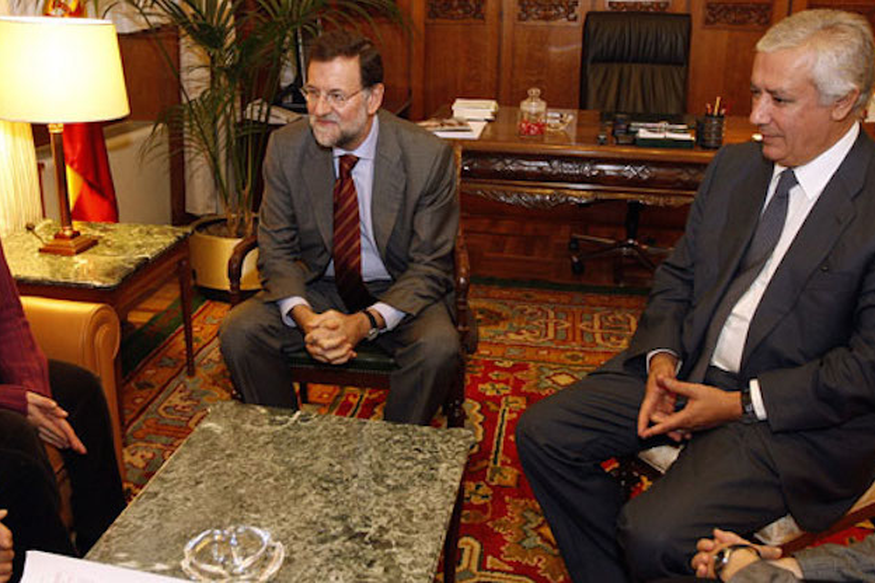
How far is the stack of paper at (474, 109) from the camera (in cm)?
441.4
